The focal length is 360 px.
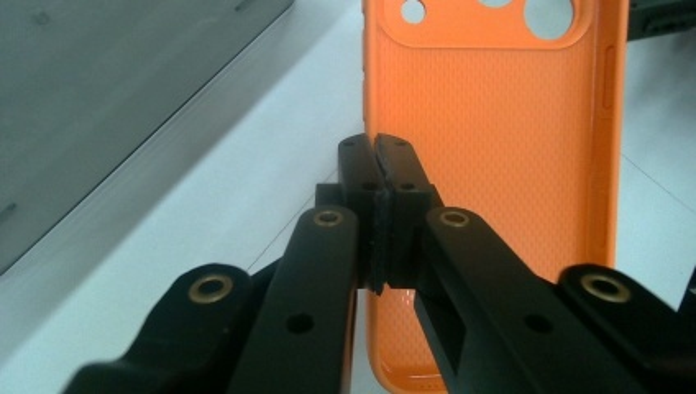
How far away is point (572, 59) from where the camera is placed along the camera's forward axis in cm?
9.8

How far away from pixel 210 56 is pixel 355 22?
86mm

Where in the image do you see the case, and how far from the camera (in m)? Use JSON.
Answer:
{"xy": [493, 140], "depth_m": 0.102}

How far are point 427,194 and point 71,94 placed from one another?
18.6 centimetres

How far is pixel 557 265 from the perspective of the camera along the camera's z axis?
10.9 cm

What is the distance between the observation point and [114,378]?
0.143 ft

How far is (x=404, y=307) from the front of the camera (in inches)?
4.18

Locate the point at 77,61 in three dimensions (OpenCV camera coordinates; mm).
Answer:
(-134, -67, 176)

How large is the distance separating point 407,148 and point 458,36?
0.119 feet

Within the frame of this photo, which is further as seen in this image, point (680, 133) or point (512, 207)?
point (680, 133)

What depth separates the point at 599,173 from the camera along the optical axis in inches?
3.94

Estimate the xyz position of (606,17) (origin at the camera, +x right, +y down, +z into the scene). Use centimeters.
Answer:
(7.0, -4.8, 9.5)

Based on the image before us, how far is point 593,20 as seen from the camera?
9.8 cm

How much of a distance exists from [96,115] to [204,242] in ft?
0.27

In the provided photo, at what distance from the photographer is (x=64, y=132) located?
167 millimetres

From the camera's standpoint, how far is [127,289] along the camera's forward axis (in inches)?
6.22

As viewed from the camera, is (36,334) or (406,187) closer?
(406,187)

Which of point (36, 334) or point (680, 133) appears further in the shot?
point (680, 133)
